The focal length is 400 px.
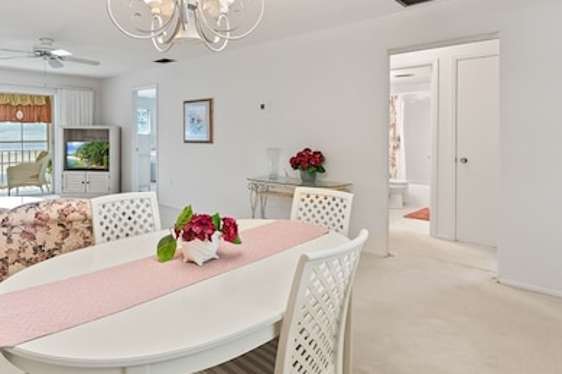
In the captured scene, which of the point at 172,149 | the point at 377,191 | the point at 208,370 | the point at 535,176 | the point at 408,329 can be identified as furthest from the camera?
the point at 172,149

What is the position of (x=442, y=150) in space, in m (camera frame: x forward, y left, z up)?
(4.93, -1.80, 0.44)

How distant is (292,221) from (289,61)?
108 inches

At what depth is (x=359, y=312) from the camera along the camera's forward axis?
118 inches

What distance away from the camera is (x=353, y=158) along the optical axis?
14.3ft

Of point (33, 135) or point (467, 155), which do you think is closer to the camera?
point (467, 155)

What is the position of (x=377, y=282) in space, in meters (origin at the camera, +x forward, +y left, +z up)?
(3.58, -0.76, -0.75)

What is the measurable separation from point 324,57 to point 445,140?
5.54ft

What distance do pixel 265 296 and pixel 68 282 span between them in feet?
2.40

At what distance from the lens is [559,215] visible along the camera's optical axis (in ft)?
11.2

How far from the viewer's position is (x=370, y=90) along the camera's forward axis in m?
4.17

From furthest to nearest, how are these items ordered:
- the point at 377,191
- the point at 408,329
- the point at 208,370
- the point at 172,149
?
the point at 172,149 → the point at 377,191 → the point at 408,329 → the point at 208,370

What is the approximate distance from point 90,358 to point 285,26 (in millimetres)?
3851

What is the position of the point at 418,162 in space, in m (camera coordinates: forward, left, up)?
(8.21, -2.55, 0.52)

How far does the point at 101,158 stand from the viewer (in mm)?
7253

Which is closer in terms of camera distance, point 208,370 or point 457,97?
point 208,370

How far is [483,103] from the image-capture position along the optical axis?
4.62 m

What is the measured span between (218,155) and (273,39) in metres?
1.77

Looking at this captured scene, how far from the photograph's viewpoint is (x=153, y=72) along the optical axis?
643cm

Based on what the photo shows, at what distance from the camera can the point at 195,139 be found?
5.87m

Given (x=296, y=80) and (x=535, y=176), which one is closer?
(x=535, y=176)

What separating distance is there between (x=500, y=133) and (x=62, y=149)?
6864 millimetres

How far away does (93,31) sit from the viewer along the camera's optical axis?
4021 millimetres
